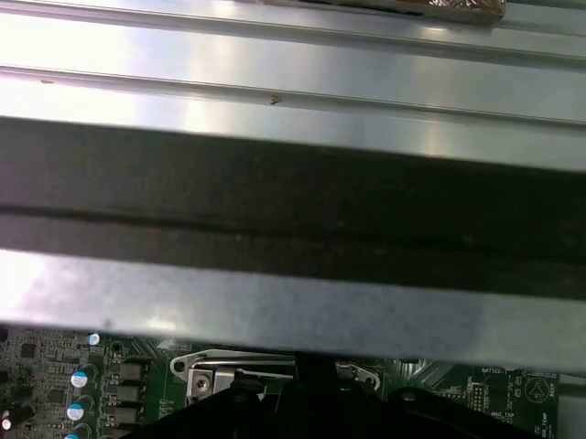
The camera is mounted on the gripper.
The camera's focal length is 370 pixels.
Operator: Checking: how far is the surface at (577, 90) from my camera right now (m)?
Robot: 0.215 m
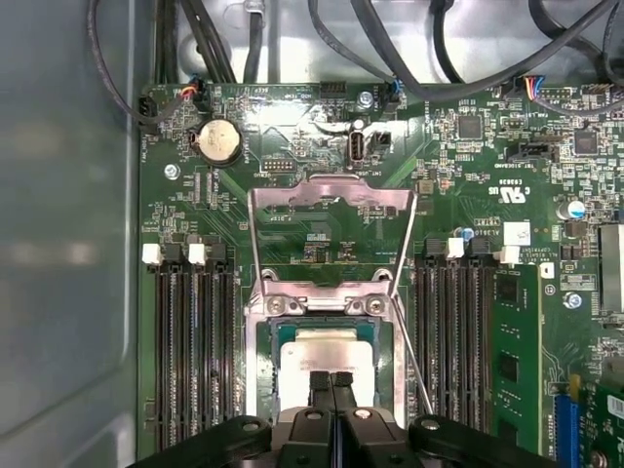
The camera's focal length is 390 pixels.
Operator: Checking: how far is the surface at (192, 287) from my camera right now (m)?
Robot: 0.184 m
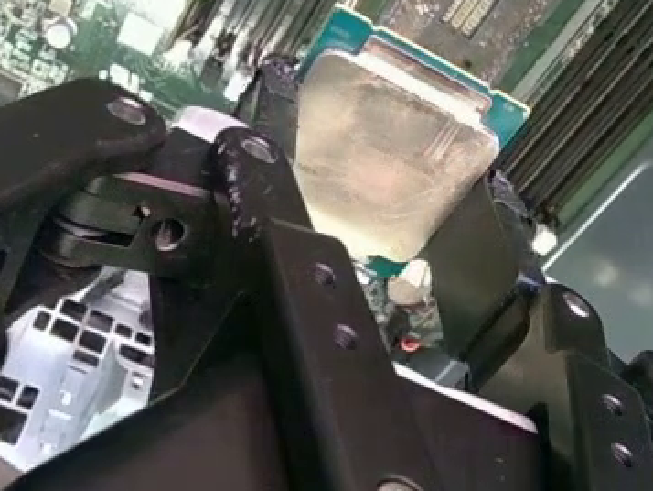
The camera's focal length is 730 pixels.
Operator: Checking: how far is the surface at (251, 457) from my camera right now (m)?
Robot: 0.069 m
